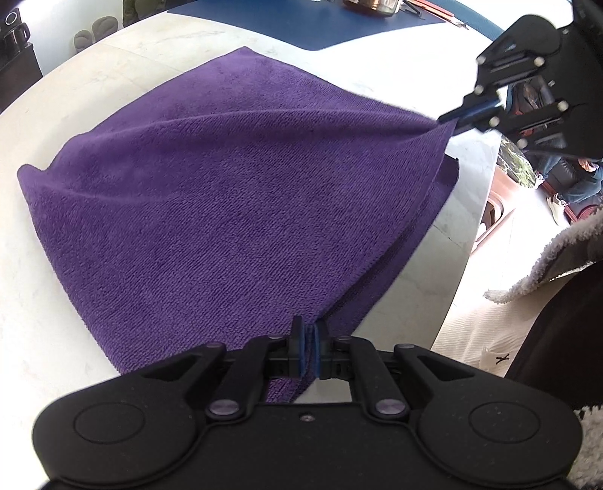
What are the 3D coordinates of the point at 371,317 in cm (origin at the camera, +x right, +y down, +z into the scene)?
(3.9, 3.7, 16.7)

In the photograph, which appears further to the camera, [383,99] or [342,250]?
[383,99]

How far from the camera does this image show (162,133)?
0.178 m

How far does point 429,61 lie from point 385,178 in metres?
0.363

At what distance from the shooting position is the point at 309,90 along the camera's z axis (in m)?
0.246

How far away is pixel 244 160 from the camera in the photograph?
18.7 cm

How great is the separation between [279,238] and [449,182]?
17.5cm

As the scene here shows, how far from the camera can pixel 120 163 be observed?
174mm

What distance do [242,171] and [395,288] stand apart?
0.428ft

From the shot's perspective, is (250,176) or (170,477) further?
(250,176)

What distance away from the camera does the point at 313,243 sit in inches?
6.85

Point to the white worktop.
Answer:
(68, 324)

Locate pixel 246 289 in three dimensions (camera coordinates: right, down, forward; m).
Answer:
(-0.034, 0.018, 0.156)

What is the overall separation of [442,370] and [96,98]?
0.381m

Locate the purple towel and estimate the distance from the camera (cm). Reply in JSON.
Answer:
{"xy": [234, 211], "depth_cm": 17.0}

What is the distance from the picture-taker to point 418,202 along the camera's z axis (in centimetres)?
20.5

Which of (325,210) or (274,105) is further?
(274,105)

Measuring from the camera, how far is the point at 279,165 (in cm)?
19.0

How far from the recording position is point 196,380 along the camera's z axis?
0.226ft
